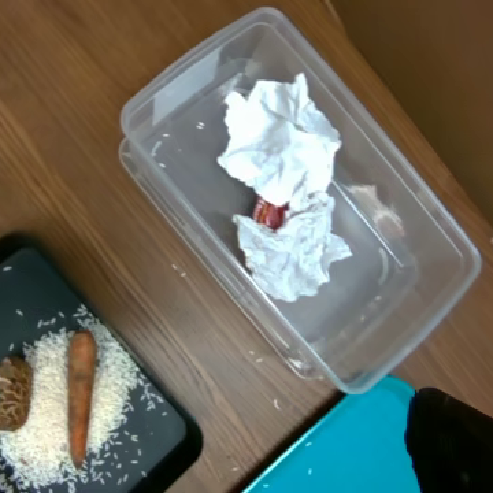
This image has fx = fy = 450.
Query: Current distance from fingertips to the orange carrot at column 84, row 349 (inches)?
Result: 13.2 inches.
